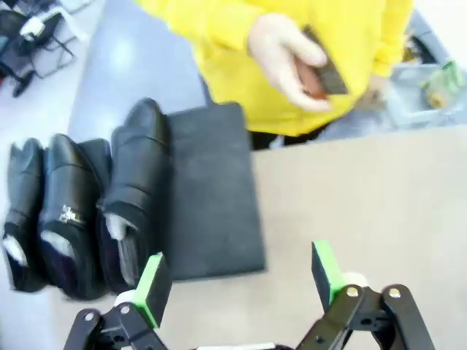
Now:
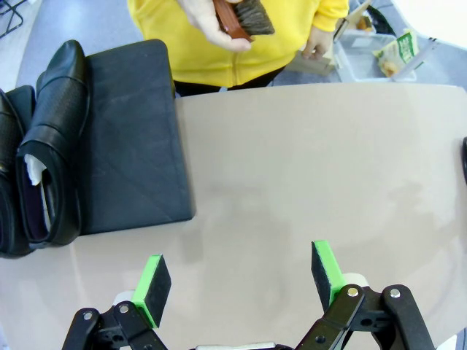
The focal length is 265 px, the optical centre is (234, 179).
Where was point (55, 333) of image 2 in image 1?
out of view
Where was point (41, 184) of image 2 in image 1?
[124, 239]
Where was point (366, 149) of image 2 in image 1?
[426, 196]
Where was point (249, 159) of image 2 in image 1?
[320, 212]
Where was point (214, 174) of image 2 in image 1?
[288, 227]
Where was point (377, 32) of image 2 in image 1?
[422, 62]
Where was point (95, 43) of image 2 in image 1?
[150, 84]
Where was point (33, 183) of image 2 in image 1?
[116, 237]
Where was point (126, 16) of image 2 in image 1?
[178, 57]
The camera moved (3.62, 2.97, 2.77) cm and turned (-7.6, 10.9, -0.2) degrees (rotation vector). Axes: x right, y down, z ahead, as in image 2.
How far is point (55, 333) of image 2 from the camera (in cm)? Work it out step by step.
In image 1: out of view, so can't triangulate
Depth ≈ 34.7 cm
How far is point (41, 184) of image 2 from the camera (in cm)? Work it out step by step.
In image 1: (124, 239)
Lens distortion: too large to triangulate
Depth ≈ 27.9 cm
